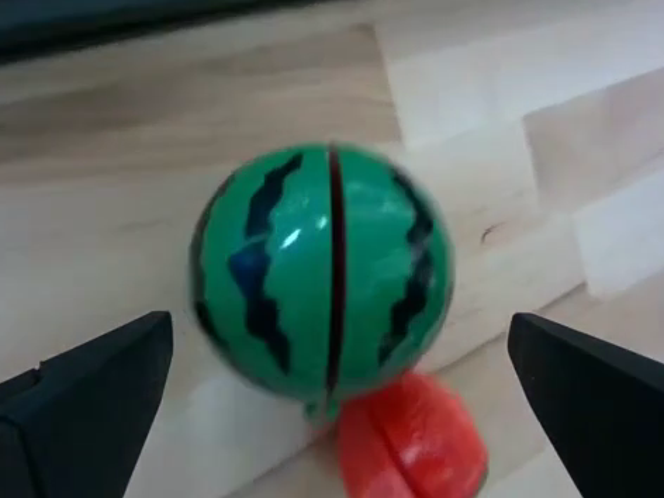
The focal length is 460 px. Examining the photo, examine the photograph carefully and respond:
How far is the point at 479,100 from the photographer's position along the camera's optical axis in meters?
0.171

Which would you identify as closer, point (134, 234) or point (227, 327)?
point (227, 327)

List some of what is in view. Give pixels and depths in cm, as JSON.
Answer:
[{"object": "red strawberry", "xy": [411, 438], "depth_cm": 12.5}, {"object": "striped dark-green melon", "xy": [325, 277], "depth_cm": 8.7}]

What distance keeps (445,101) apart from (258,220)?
4.15 inches

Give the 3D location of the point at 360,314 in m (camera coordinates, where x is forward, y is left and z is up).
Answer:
(0.090, -0.005, -0.013)

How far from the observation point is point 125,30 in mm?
118

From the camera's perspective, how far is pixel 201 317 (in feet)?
0.307

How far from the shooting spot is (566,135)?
19.1 cm

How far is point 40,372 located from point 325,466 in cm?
10.7

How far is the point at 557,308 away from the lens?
0.193 m

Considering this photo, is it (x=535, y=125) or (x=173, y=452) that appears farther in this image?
(x=535, y=125)

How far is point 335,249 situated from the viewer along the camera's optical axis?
8.8 cm

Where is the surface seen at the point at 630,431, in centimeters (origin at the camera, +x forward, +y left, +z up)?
(7.6, -4.8, -2.9)

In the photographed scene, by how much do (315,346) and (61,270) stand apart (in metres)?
0.074

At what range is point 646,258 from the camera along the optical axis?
0.215m

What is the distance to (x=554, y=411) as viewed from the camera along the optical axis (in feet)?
0.309

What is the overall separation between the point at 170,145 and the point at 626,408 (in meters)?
0.119

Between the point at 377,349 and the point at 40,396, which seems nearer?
the point at 40,396
